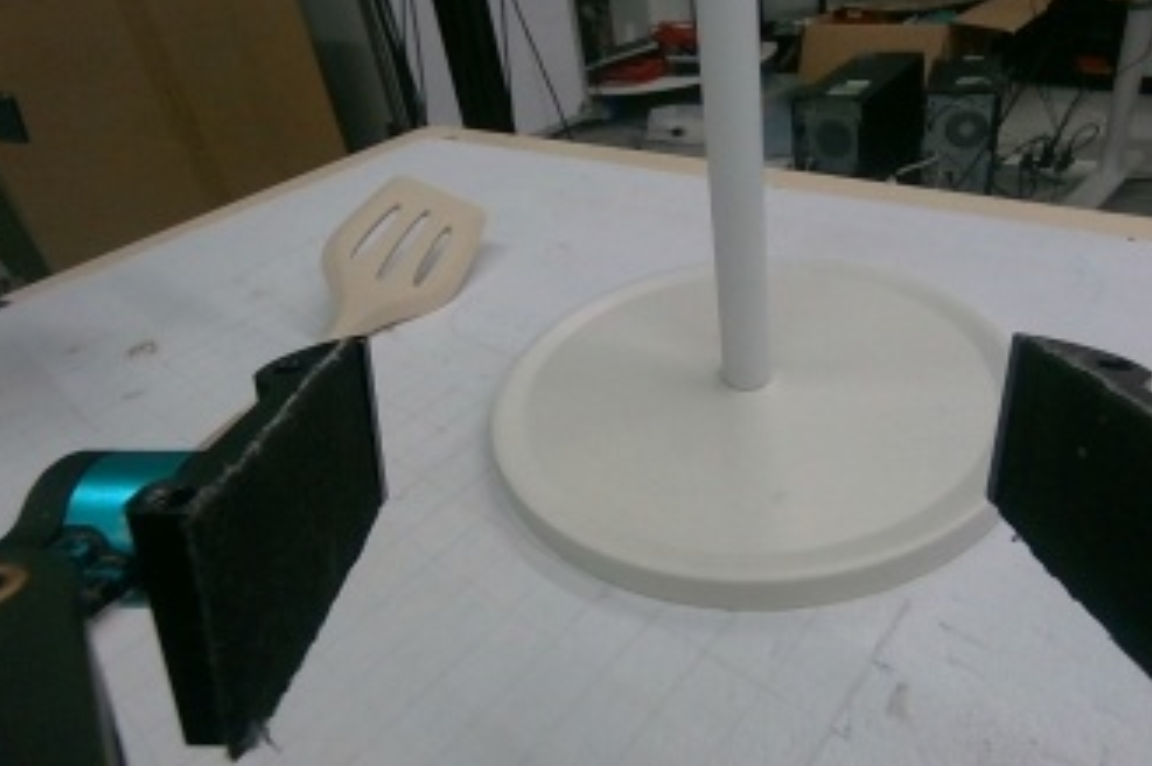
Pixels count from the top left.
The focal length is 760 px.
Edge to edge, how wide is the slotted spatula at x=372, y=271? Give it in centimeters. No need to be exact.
9 centimeters
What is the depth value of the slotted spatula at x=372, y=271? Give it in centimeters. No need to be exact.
42 centimeters
